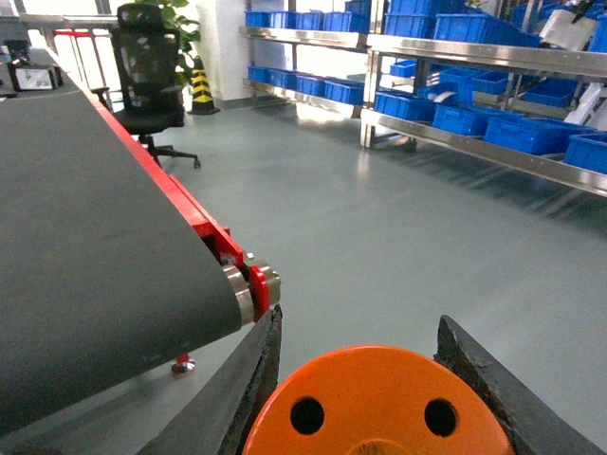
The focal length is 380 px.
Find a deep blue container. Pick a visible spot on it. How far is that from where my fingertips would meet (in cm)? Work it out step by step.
Where the fingertips would meet: at (344, 322), depth: about 10.1 cm
Deep blue container: at (586, 152), depth: about 206.6 cm
Forward = object depth - fingertip depth = 206.6 - 10.1 = 196.5 cm
Right of the fingertips: about 149.5 cm
Down from the fingertips: about -48.1 cm
Distance = sqrt(forward^2 + right^2 + down^2) = sqrt(196.5^2 + 149.5^2 + (-48.1)^2) = 251.5 cm
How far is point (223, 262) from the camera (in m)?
0.554
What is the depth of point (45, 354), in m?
0.373
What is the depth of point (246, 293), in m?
0.491
